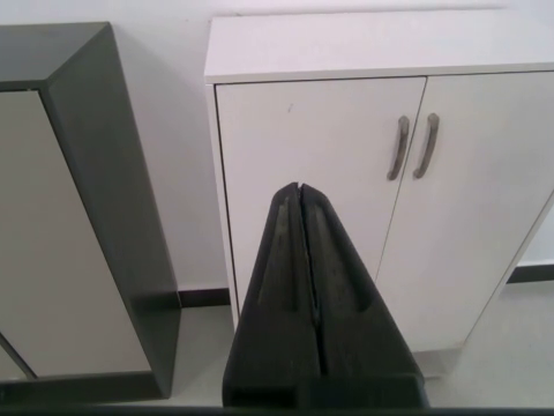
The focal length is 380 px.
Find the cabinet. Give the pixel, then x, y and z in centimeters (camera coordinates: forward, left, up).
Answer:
[407, 150], at (47.1, -16.3, 7.1)

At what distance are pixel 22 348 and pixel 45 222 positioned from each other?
0.325 metres

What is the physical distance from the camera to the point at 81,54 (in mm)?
472

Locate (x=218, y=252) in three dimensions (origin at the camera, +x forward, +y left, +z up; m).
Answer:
(0.911, 0.141, -0.108)

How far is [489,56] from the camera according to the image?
43.9 cm

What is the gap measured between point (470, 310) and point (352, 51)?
545 millimetres

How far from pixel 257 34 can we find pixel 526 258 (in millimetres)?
989

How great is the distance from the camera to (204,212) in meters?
0.834

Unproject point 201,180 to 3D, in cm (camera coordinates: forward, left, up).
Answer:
(78.1, 15.7, 5.6)

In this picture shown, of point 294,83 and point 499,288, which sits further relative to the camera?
point 499,288

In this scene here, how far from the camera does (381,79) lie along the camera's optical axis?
0.410 metres

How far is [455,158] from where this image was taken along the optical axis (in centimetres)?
49.0

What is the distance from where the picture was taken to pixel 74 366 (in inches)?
28.05

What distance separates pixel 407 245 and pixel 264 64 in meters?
0.351

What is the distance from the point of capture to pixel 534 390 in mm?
858

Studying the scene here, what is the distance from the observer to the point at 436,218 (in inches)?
21.90

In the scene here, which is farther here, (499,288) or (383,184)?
(499,288)

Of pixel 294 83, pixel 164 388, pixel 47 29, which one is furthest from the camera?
pixel 164 388
